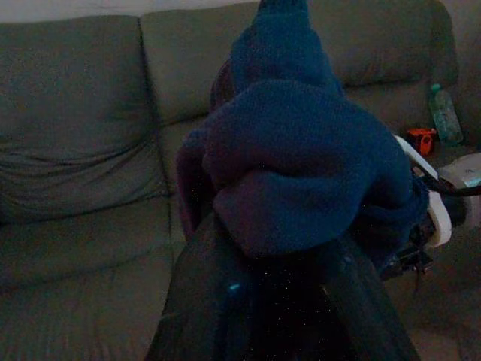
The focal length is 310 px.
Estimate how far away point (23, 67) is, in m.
0.813
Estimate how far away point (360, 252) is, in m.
0.065
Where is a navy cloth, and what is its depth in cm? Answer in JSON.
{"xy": [294, 165], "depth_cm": 6.1}
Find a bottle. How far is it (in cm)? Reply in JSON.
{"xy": [443, 113], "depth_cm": 112.4}
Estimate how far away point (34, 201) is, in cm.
86.0
